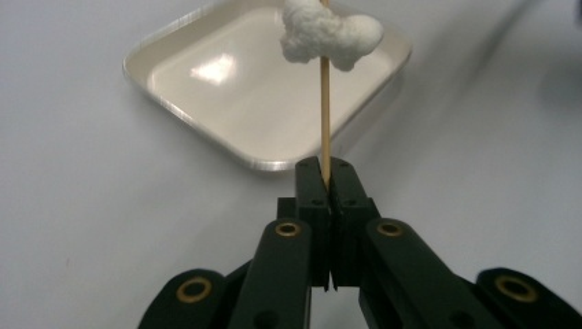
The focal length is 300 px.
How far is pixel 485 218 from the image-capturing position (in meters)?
0.145

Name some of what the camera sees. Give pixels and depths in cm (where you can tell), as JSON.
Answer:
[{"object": "white tray", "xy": [240, 103], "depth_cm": 19.0}, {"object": "thin wooden skewer", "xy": [326, 111]}]

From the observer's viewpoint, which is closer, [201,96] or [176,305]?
[176,305]

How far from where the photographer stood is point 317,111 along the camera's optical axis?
186 mm

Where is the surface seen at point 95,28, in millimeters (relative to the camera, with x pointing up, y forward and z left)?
(115, 249, 165)

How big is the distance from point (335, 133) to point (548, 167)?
0.118 m

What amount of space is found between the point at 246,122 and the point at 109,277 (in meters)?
0.105

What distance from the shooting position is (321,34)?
97mm

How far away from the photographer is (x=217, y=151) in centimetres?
17.0

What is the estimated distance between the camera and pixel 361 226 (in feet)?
0.250

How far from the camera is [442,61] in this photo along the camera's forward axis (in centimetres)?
22.1

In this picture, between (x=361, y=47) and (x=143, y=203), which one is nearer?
(x=361, y=47)

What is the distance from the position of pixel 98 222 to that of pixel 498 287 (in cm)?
16.0

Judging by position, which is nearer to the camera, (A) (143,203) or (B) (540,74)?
(A) (143,203)

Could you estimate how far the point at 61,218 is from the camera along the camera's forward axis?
0.146 meters

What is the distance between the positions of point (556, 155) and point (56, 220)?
26.8 cm

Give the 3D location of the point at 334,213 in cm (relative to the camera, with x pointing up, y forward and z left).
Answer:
(-1.4, 8.4, -1.2)

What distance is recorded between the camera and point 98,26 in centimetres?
24.9
